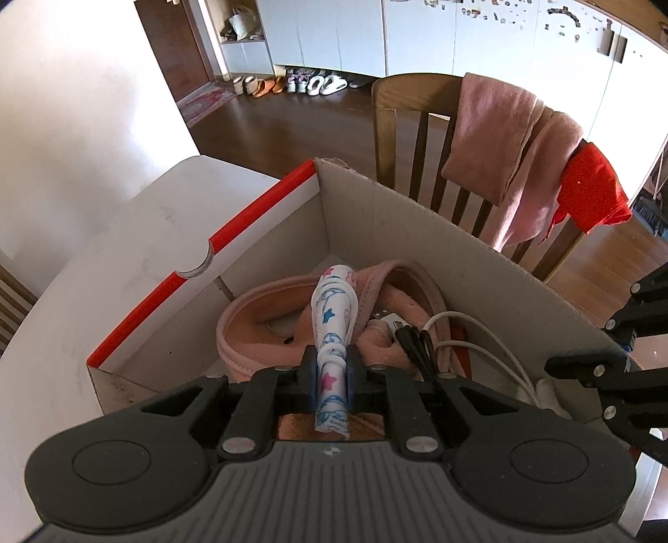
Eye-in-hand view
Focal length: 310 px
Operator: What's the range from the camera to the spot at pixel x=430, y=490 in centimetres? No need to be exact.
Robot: 4
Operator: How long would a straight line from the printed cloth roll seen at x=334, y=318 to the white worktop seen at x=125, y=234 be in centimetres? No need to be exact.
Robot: 36
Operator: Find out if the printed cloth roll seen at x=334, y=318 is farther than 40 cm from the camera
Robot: No
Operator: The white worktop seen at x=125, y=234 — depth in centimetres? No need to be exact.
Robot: 35
